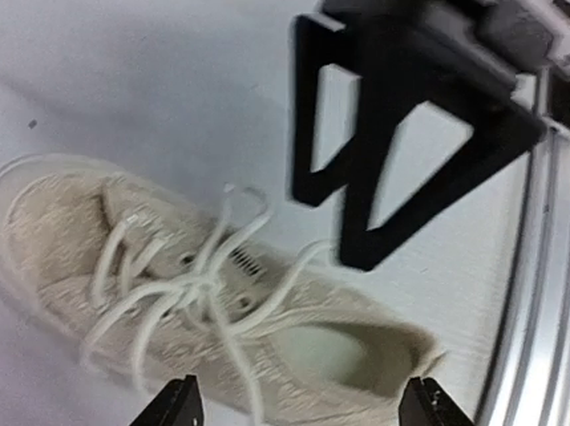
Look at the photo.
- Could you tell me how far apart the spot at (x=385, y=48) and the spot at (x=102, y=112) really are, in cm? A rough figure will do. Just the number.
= 22
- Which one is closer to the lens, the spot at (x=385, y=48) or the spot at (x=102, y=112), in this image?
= spot at (x=385, y=48)
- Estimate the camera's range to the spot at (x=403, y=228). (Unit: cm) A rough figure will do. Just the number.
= 15
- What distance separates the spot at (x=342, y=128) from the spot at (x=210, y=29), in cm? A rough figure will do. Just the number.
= 12
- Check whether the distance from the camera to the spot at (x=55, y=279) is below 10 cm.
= No
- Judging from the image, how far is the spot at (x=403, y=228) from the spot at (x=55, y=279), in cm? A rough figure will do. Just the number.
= 15
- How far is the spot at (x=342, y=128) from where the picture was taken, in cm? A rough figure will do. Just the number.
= 31
